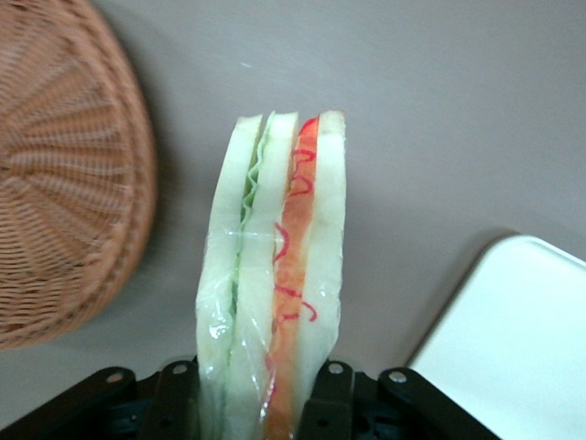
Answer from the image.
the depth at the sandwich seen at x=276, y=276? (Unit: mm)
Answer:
113
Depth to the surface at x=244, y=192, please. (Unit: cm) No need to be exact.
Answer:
13
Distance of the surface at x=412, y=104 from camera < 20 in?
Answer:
yes
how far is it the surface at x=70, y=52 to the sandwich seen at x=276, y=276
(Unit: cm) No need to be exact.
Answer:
25
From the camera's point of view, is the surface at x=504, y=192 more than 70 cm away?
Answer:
no
